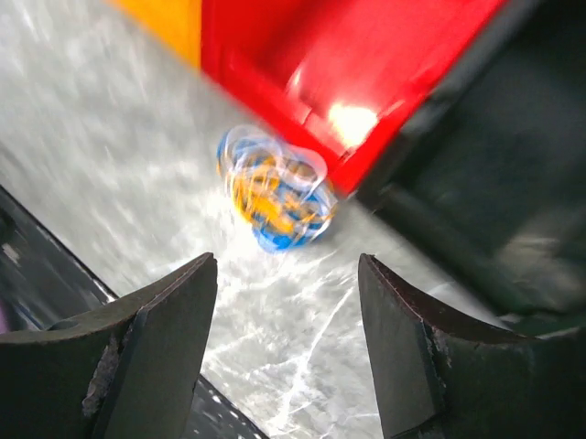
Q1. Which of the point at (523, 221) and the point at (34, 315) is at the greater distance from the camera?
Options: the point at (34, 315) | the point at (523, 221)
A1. the point at (34, 315)

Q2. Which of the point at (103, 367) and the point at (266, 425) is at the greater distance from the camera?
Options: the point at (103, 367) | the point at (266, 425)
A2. the point at (266, 425)

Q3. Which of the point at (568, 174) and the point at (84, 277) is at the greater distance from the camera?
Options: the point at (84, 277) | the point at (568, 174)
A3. the point at (84, 277)

